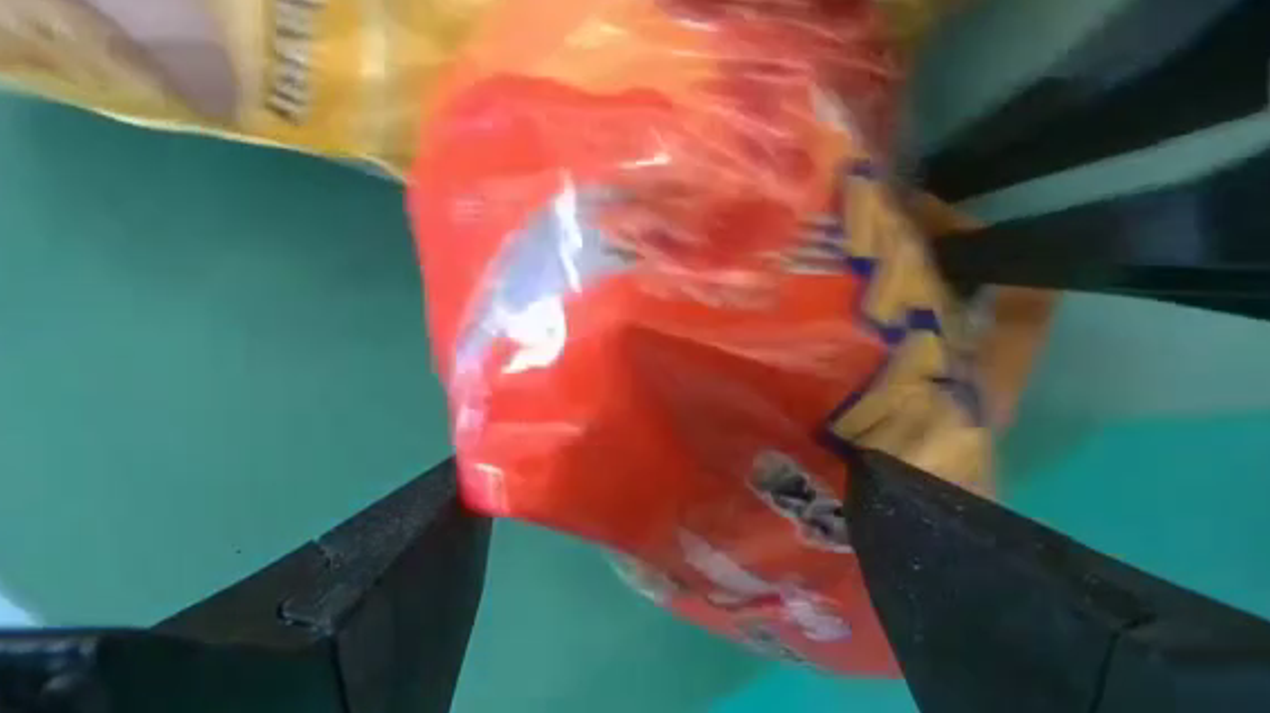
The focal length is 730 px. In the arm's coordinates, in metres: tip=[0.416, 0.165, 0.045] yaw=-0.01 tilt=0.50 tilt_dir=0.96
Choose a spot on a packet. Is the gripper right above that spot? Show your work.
Packet: pixel (697, 322)
Where the gripper would land: (673, 481)
Gap right in the picture ~ -0.007 m (measured parallel to the ground, though from here the point appears right of the landing spot)
Gap up in the picture ~ 0.021 m
Picture right, in the arm's axes = (cos(yaw), sin(yaw)) = (cos(-0.01), sin(-0.01)) = (1.000, -0.010)
Picture up, in the arm's axes = (-sin(yaw), cos(yaw)) = (0.010, 1.000)
Move = gap right * picture right + gap up * picture up = -0.007 * (1.000, -0.010) + 0.021 * (0.010, 1.000) = (-0.007, 0.021) m
Target = tip + move = (0.416, 0.165) + (-0.007, 0.021) = (0.409, 0.186) m
Length of the move = sqrt((-0.007)**2 + 0.021**2) = 0.022 m
Lined up (within 0.02 m)? 0.022 >= 0.02, so no
